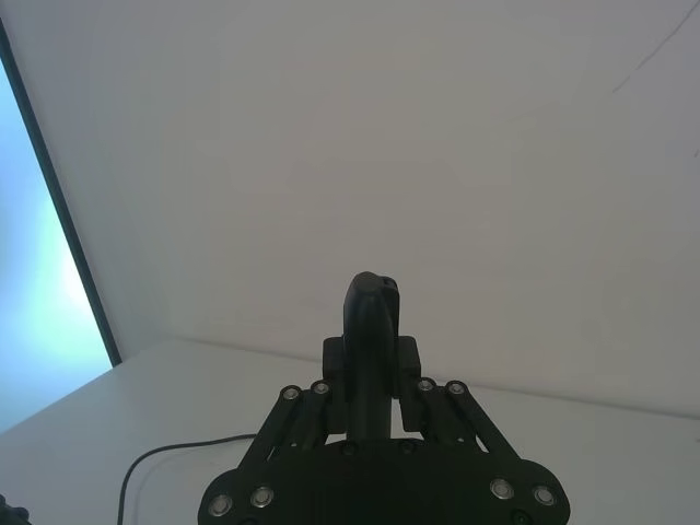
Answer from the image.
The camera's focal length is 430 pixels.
The depth of the point at (458, 144) is 18 inches.
The depth of the point at (384, 417) is 6 inches.
The depth of the point at (418, 203) is 20 inches.
The depth of the point at (523, 427) is 19 inches.
The depth of the point at (618, 257) is 17 inches.
The depth of the point at (522, 42) is 15 inches.
The point at (348, 354) sits 6 inches from the camera.
